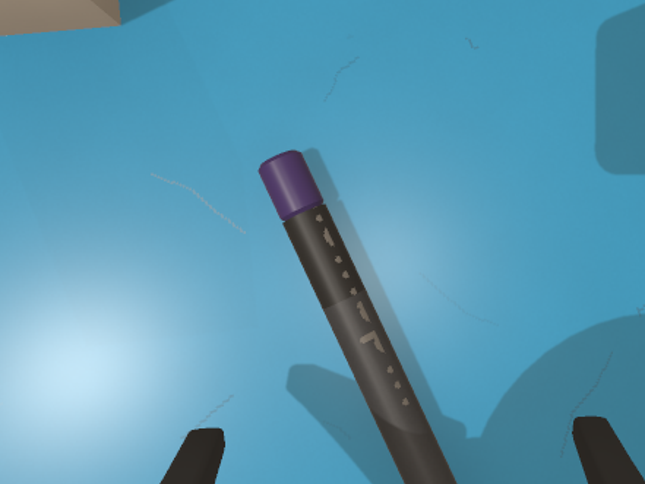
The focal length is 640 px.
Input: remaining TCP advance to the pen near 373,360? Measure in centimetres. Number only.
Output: 2
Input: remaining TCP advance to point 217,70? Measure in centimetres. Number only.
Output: 6
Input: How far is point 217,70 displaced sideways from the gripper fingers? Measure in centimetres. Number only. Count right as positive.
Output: -4
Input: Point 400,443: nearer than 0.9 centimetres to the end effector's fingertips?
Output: no
